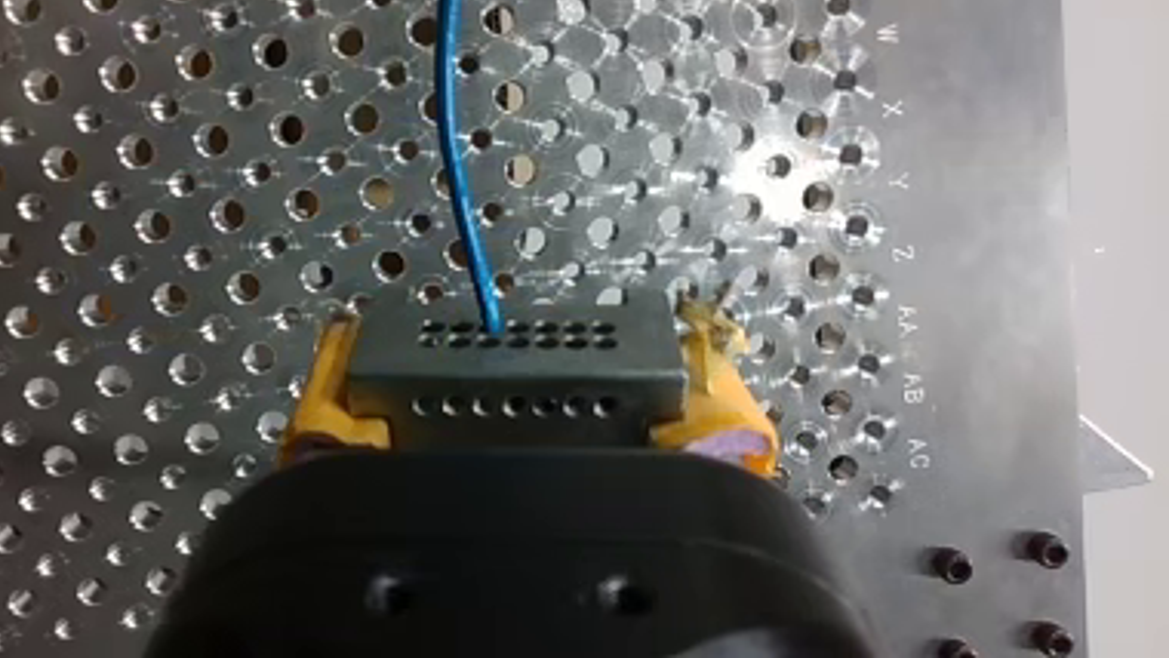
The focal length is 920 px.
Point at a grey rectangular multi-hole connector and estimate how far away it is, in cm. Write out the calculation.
Pixel: (564, 382)
Opposite edges: (348, 373), (680, 368)
Size in pixels = √((680 - 348)² + (373 - 368)²) = 332 px
Actual size ≈ 4.3 cm
Distance = focal length · actual size / size in pixels = 920 · 4.3 / 332 = 11.9 cm
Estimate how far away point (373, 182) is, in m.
0.264
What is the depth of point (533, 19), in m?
0.255
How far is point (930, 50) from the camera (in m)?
0.263
